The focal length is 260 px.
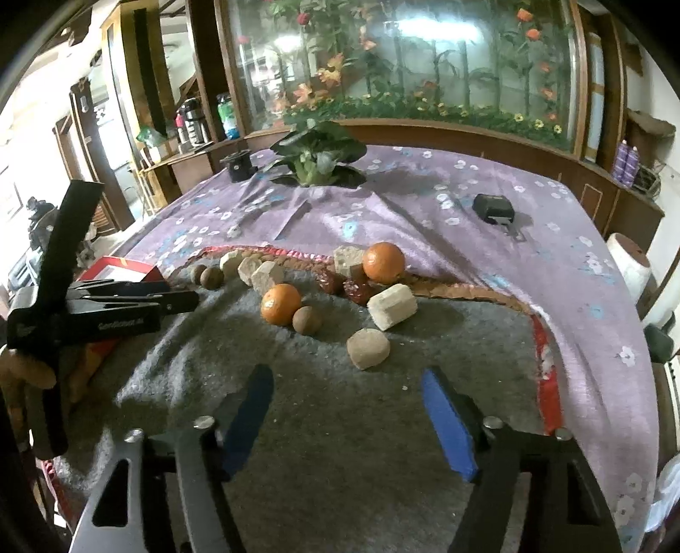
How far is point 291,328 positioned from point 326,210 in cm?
19.6

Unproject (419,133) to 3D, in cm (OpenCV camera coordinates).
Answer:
(35.0, -77.7, 98.5)

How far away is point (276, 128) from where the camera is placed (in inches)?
46.95

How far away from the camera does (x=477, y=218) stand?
0.991 feet

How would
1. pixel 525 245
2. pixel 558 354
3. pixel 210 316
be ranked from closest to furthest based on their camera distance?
pixel 558 354, pixel 210 316, pixel 525 245

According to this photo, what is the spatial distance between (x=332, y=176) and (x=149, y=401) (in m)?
0.393

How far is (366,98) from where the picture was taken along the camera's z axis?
1.005 m

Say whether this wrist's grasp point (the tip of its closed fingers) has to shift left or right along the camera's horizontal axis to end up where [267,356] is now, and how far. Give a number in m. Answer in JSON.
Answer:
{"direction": "left", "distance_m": 0.058}

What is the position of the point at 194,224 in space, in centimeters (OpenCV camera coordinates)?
(-25.8, -13.5, 38.7)

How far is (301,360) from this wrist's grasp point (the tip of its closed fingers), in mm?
64

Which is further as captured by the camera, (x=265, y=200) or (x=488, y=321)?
(x=265, y=200)

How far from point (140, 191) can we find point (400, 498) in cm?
260.8

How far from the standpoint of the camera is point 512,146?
0.856 m

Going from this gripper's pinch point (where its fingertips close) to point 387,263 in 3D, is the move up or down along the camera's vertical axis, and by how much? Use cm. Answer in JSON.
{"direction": "up", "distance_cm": 6.6}

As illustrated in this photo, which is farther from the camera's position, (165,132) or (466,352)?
(165,132)

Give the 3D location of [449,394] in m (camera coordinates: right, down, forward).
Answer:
(0.039, 0.034, 0.086)

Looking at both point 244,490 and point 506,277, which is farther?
point 506,277

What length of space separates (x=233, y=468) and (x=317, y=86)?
1464mm

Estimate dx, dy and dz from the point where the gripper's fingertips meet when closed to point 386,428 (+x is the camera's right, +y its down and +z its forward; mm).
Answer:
(26, 40, 16)

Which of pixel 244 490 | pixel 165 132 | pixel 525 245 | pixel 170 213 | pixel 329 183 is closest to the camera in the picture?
pixel 244 490

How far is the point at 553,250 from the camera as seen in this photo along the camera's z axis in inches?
9.55

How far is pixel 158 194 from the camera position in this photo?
1.666 meters

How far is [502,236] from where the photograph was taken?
27.1cm

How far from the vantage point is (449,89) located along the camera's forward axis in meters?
0.842

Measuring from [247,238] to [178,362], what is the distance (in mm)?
192

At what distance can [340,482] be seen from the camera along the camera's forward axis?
0.409 ft

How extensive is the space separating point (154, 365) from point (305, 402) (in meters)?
0.147
